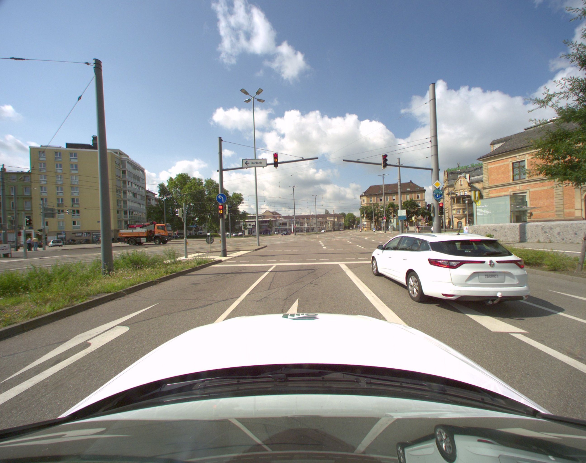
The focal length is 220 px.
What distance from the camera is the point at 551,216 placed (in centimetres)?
2633

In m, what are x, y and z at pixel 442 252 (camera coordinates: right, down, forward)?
(2.73, 0.41, 4.11)

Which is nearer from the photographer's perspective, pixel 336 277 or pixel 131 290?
pixel 131 290

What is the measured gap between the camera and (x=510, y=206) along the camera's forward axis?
74.3ft

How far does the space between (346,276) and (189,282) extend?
193 inches

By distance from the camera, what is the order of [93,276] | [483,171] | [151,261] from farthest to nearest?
1. [483,171]
2. [151,261]
3. [93,276]

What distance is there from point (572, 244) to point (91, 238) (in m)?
78.0

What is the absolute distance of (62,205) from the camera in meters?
52.1

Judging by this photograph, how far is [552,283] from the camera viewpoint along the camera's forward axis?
5946 mm

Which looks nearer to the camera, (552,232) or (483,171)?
(552,232)

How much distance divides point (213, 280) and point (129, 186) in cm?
7137

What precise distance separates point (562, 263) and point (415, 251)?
6.10 metres

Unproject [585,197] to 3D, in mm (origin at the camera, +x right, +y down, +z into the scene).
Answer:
(31080, -3535, 23633)

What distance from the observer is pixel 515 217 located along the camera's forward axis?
75.1 feet

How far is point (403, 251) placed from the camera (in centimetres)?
542

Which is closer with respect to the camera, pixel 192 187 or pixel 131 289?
pixel 131 289

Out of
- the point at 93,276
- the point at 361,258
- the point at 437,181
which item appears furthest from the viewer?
the point at 437,181

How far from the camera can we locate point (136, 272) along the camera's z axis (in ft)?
25.7

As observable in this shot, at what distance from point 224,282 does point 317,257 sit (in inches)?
268

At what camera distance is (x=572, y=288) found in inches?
214

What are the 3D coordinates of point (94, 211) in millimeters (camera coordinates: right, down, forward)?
(-49560, -4616, 53683)

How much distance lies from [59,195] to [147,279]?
70.0m

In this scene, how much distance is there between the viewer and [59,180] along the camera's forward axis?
171ft
